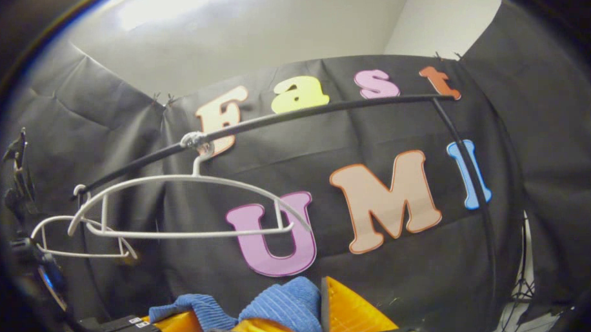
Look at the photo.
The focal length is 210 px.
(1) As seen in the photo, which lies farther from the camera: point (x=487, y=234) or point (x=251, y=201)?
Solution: point (x=251, y=201)
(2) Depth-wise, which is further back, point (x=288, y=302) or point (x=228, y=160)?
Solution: point (x=228, y=160)
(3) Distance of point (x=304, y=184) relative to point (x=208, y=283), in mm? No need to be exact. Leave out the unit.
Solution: 546
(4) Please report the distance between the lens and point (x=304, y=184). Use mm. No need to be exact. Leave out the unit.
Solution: 647
